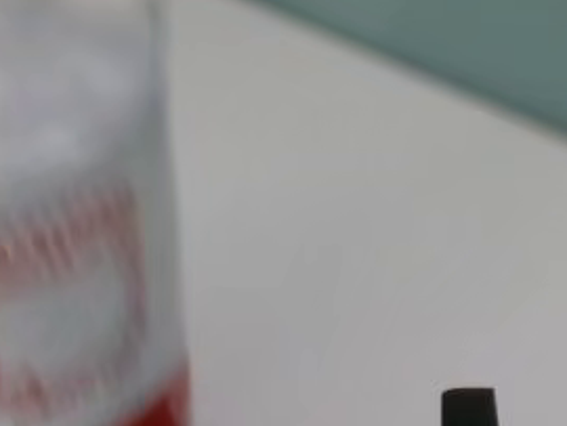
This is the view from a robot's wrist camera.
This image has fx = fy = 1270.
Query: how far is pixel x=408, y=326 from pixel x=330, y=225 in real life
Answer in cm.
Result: 6
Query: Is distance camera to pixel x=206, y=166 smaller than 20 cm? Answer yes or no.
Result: no
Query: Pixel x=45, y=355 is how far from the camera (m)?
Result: 0.14
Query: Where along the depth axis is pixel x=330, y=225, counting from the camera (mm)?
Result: 398
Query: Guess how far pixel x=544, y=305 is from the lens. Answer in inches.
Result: 14
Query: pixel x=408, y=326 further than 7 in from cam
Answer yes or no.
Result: yes
